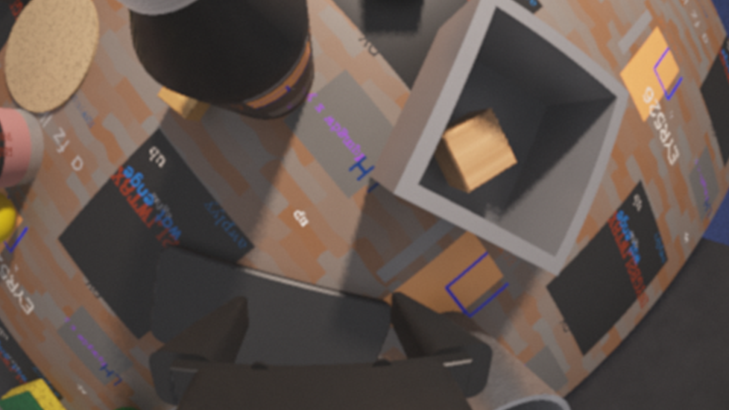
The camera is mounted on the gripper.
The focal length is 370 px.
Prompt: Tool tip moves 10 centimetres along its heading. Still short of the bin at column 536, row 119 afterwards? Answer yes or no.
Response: no

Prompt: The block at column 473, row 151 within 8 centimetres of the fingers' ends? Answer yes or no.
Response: no

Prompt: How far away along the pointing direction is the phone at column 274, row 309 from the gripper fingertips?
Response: 6.8 centimetres

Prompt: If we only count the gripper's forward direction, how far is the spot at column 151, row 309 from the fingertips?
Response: 7.8 centimetres

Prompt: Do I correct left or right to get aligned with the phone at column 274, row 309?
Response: left

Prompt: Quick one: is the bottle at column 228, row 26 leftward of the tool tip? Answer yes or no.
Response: yes

